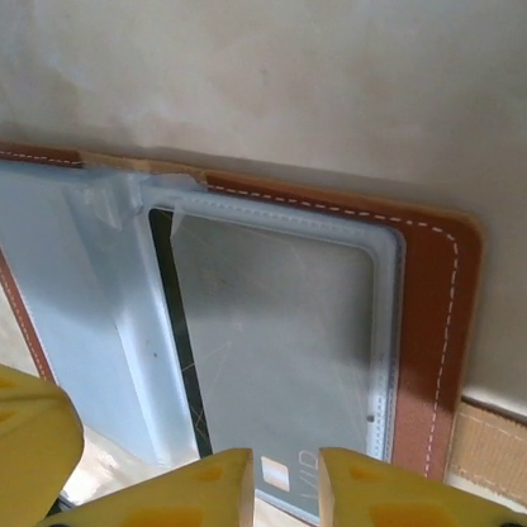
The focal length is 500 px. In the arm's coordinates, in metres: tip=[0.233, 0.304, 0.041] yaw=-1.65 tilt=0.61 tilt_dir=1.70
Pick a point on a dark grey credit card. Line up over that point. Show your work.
Dark grey credit card: at (271, 340)
Where the gripper would land: (339, 404)
Gap right in the image ≈ -0.017 m
Gap up in the image ≈ 0.012 m
Image right, in the arm's axes = (cos(yaw), sin(yaw)) = (cos(-1.65), sin(-1.65)) = (-0.079, -0.997)
Image up, in the arm's axes = (-sin(yaw), cos(yaw)) = (0.997, -0.079)
Move = gap right × image right + gap up × image up = -0.017 × (-0.079, -0.997) + 0.012 × (0.997, -0.079) = (0.013, 0.016) m
New position = tip + move = (0.233, 0.304) + (0.013, 0.016) = (0.246, 0.320) m
Distance to move = √(0.013² + 0.016²) = 0.021 m
Lined up to begin with (within 0.02 m)? 0.021 ≥ 0.02, so no
